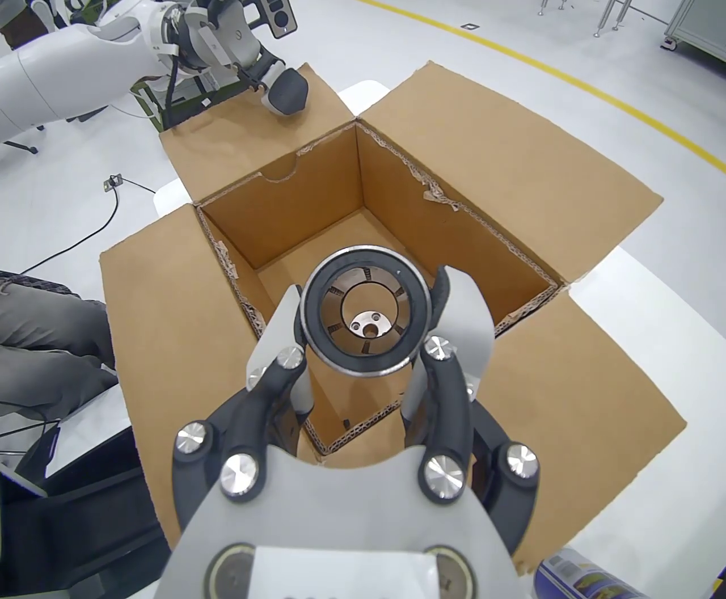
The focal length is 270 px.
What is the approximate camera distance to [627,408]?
0.170 meters

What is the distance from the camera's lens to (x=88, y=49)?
0.866ft

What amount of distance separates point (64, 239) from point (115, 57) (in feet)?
5.531

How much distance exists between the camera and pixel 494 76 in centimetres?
172.3

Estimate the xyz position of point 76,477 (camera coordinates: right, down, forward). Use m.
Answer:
(-0.623, 0.421, 0.554)

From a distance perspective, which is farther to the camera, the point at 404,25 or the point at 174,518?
the point at 404,25

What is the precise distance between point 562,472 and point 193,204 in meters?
0.414

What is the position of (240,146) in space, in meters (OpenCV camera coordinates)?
(-0.139, -0.177, 0.327)

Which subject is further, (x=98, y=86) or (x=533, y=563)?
(x=98, y=86)

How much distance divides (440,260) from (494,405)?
209mm

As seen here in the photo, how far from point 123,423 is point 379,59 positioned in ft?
8.389

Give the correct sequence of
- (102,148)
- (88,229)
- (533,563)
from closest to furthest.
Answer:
(533,563) < (88,229) < (102,148)

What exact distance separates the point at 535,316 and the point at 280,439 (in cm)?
20.8

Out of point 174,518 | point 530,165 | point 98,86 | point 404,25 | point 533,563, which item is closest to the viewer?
point 533,563

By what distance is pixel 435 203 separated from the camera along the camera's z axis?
294 millimetres

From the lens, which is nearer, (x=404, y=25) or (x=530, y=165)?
(x=530, y=165)

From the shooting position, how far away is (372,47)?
205.4cm

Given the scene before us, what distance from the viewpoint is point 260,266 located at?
1.452 feet

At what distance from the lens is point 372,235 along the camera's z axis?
0.442m

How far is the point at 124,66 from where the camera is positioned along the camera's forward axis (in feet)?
0.958

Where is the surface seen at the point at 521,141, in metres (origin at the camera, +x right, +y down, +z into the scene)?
(0.169, -0.150, 0.260)

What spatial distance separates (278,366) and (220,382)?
16.0 centimetres

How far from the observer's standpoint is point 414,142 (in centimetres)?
29.6
